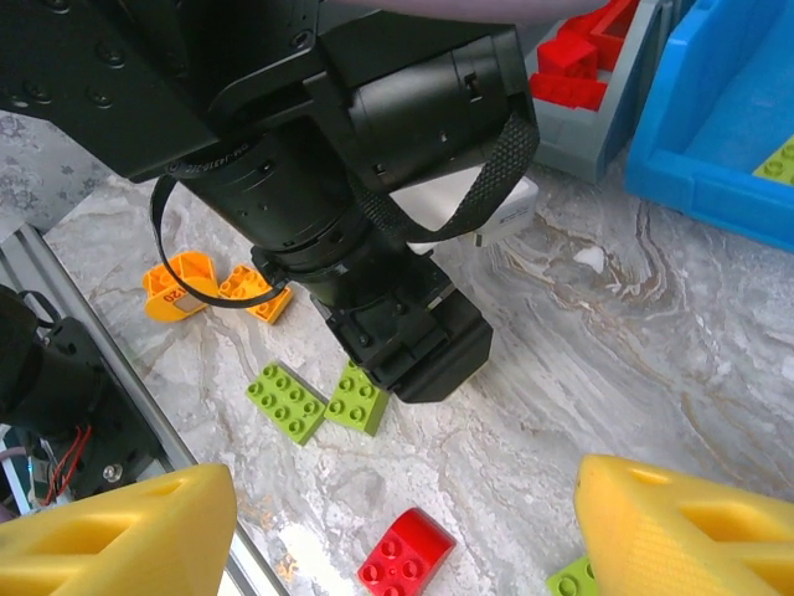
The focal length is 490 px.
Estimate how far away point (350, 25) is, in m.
0.13
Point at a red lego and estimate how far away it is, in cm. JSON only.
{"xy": [414, 546], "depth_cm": 26.5}
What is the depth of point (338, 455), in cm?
32.4
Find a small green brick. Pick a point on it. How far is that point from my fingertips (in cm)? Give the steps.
Where the fingertips would meet: at (404, 482), depth ≈ 9.3 cm
Small green brick: at (277, 391), depth ≈ 35.1 cm
Forward = object depth − fingertip depth = 35.1 − 9.3 = 25.8 cm
Right of the fingertips ≈ -8.9 cm
Down from the fingertips ≈ 3.2 cm
Distance = √(forward² + right² + down²) = √(25.8² + (-8.9)² + 3.2²) = 27.5 cm
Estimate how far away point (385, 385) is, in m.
0.23
